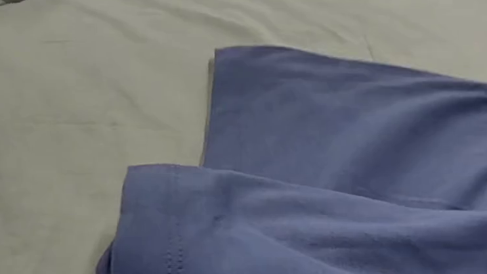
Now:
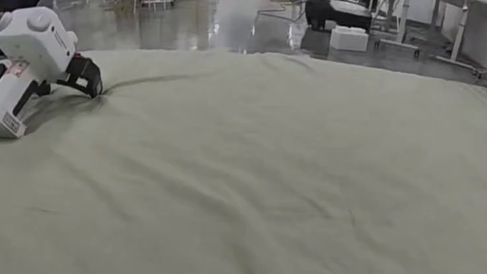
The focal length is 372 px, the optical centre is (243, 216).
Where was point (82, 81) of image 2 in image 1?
out of view
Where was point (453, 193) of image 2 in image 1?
[470, 43]
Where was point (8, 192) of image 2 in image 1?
[19, 35]
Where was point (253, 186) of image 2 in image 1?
[267, 14]
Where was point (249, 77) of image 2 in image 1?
out of view
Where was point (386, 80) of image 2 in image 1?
out of view
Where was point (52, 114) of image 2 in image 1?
out of view
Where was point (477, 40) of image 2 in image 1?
out of view
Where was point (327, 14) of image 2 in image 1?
out of view
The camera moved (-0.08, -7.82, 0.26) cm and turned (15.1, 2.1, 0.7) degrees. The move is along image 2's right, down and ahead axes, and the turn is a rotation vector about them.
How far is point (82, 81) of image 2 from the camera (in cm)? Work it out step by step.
In image 1: out of view, so can't triangulate
Depth by eye ≈ 57.9 cm
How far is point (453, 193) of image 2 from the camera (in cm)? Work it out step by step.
In image 1: (470, 43)
Lens distortion: too large to triangulate
Depth by eye ≈ 40.4 cm
